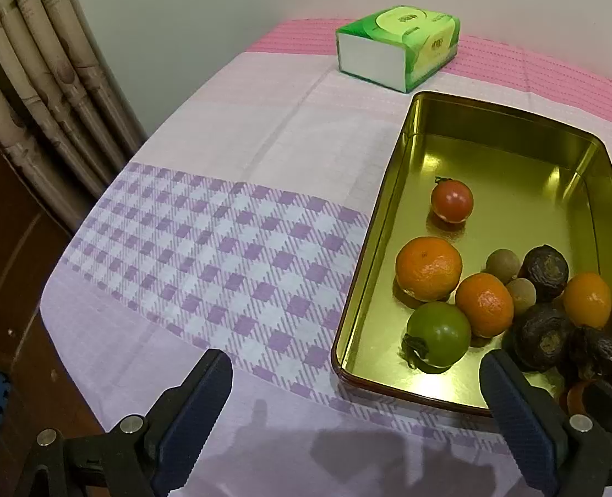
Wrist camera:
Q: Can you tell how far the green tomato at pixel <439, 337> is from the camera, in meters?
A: 0.161 m.
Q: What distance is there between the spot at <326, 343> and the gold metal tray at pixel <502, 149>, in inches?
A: 8.9 in.
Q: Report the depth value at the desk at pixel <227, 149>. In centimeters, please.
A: 32.2 cm.
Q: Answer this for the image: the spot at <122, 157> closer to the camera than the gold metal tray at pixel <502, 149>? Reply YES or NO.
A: NO.
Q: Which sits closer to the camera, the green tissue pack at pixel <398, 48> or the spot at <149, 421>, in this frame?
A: The spot at <149, 421>.
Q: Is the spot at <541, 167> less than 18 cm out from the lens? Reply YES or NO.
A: NO.
